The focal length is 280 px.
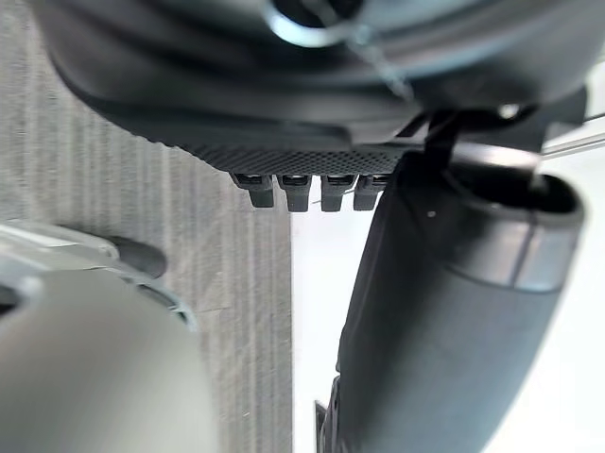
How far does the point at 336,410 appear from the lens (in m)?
0.08

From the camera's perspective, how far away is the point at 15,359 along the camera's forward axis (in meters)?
0.12

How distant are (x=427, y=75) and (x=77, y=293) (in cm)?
21.6

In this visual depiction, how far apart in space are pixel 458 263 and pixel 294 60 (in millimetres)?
41

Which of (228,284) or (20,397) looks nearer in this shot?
(20,397)

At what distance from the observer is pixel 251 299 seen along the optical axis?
0.65m

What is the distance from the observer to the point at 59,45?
4.2 centimetres

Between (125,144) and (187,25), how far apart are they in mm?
599

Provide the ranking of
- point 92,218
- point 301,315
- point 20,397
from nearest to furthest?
point 20,397
point 92,218
point 301,315

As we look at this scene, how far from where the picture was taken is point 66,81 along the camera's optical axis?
0.05m

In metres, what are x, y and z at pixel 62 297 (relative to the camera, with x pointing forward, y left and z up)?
(0.165, 0.149, -0.033)

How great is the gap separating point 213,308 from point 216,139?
1.974ft

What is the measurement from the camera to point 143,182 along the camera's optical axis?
0.53m

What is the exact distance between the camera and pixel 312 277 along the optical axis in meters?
0.61

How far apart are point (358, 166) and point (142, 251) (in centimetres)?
56.6

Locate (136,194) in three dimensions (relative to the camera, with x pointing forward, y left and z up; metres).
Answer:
(0.524, 0.334, 0.086)

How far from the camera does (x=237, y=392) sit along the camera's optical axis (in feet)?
2.07

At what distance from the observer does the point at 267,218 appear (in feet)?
2.17

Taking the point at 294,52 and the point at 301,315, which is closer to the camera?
the point at 294,52

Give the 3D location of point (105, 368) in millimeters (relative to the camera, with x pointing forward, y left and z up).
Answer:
(142, 106, -64)

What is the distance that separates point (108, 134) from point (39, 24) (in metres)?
0.59

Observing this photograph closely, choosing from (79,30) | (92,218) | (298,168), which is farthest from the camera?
(92,218)

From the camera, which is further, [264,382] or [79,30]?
[264,382]
